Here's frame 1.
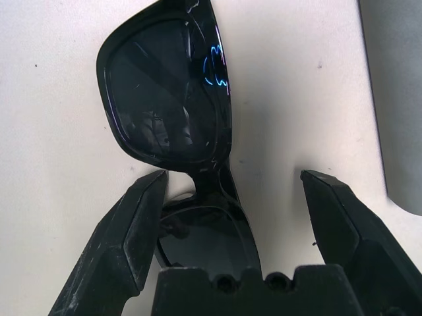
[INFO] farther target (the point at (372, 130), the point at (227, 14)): The point at (372, 130)
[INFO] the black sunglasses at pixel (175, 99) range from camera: 11 cm
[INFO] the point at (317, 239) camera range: 11 cm
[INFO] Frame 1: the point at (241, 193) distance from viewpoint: 14 cm
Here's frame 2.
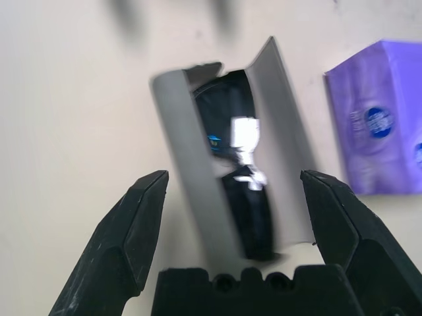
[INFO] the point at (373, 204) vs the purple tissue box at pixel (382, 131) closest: The purple tissue box at pixel (382, 131)
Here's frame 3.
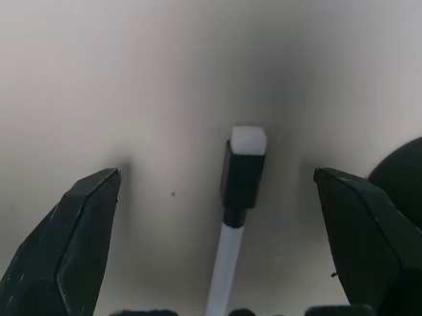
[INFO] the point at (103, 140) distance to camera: 13 cm
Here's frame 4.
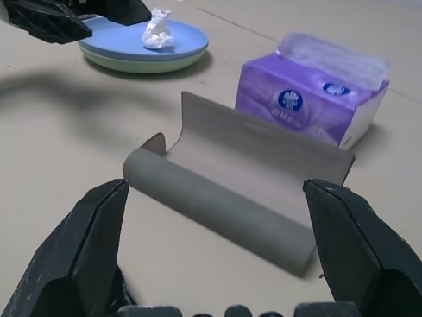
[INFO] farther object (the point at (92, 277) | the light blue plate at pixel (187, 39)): The light blue plate at pixel (187, 39)
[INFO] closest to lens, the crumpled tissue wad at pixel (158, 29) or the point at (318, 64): The point at (318, 64)
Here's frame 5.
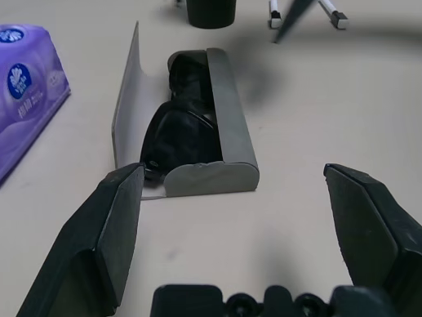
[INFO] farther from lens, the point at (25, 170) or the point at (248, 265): The point at (25, 170)
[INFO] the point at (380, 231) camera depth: 8 cm
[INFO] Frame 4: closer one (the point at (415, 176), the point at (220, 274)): The point at (220, 274)
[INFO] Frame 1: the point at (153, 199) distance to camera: 10 cm
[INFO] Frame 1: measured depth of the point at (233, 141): 13 cm
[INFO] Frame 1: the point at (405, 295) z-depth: 6 cm
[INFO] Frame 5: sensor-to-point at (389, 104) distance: 26 cm
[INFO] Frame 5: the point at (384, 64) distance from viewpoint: 31 cm
